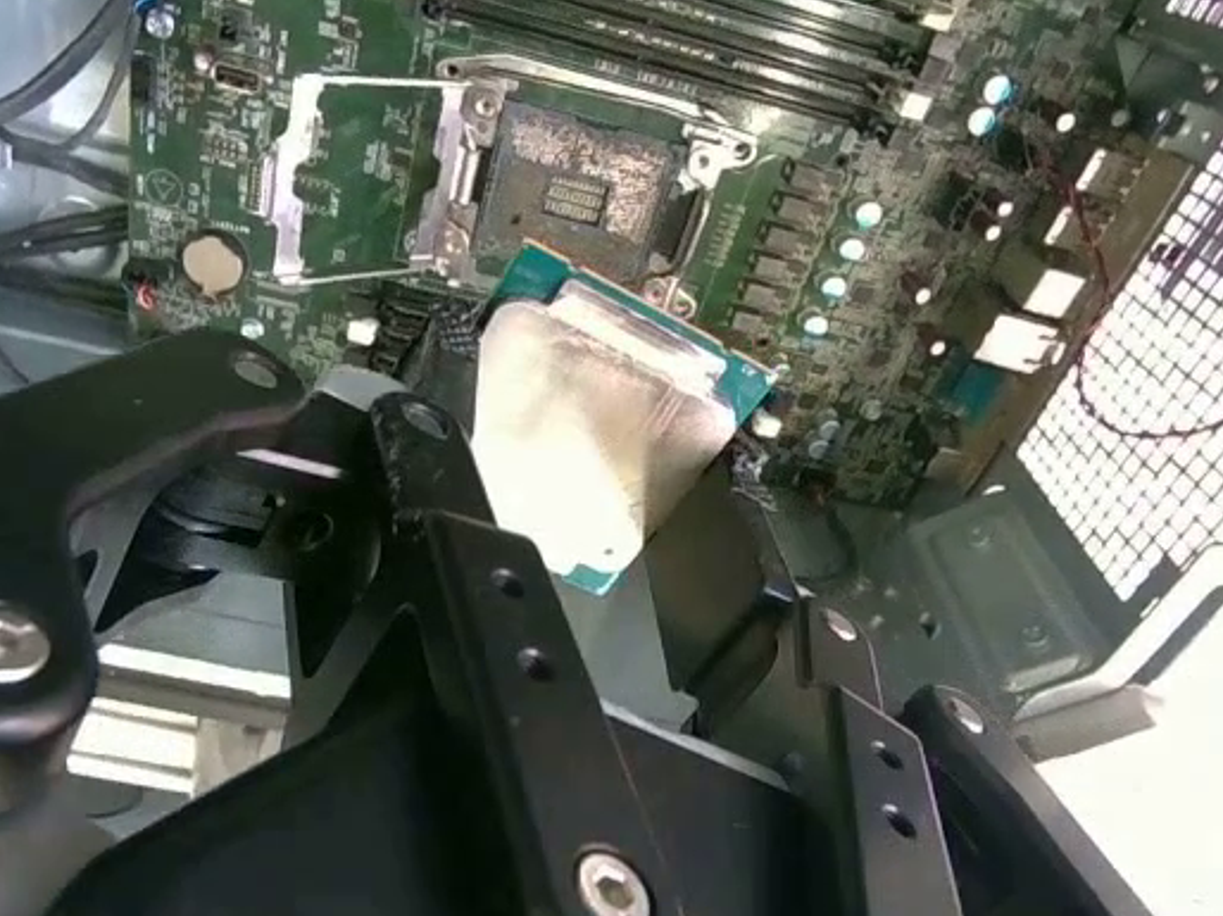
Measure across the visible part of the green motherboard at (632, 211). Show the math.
Real size ≈ 31.1 cm
Opposite edges: (132, 211), (1100, 211)
Size in the image = 1100 - 132 = 968 px
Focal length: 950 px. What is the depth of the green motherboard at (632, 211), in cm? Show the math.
Distance from the camera = focal length · real size / size in the image = 950 · 31.1 / 968 = 30.5 cm
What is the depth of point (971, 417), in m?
0.34
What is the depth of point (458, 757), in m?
0.07
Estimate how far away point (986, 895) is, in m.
0.10
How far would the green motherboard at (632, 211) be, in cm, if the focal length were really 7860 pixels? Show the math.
Distance from the camera = focal length · real size / size in the image = 7860 · 31.1 / 968 = 252.5 cm
